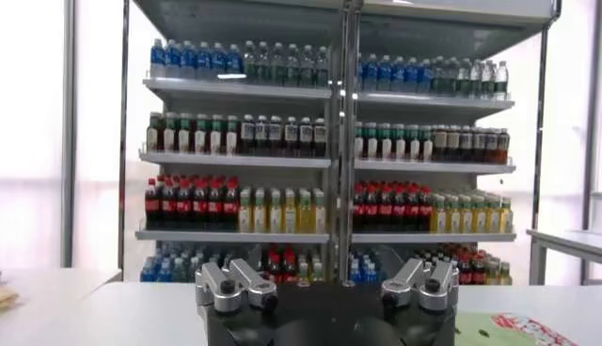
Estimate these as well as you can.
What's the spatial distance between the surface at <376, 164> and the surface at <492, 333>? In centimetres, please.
Just about 106.9 cm.
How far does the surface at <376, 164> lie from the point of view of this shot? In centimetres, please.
The camera is 150.3 cm from the surface at <376, 164>.
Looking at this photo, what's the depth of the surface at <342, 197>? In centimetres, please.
138.0 cm or so.
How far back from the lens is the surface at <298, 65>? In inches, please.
Approximately 59.7 in.
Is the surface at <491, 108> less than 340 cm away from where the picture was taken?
Yes
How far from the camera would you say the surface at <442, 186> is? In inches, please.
It's 75.0 in away.
